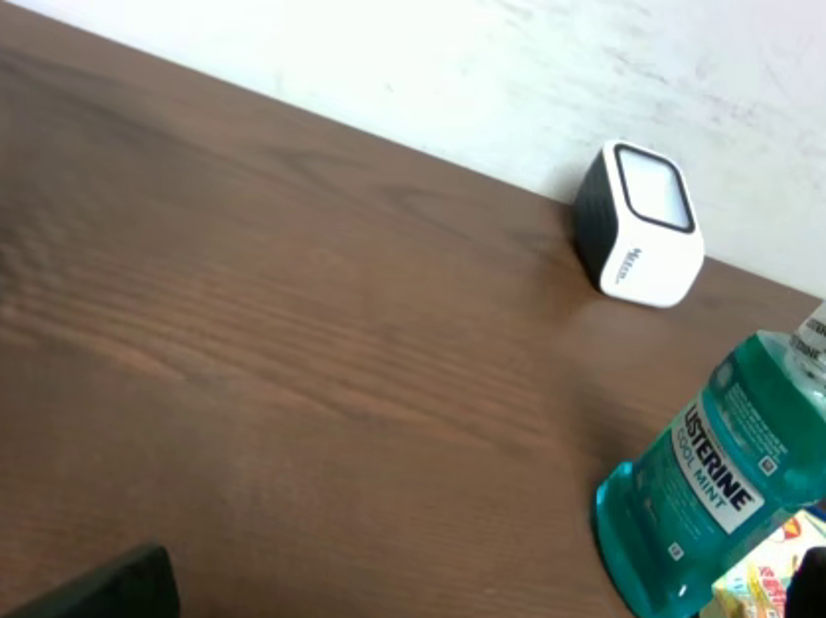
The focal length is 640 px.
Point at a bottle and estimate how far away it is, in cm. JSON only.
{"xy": [761, 445], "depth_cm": 24.4}
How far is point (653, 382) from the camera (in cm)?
45.9
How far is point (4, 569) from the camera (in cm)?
21.2
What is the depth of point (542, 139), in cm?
59.4
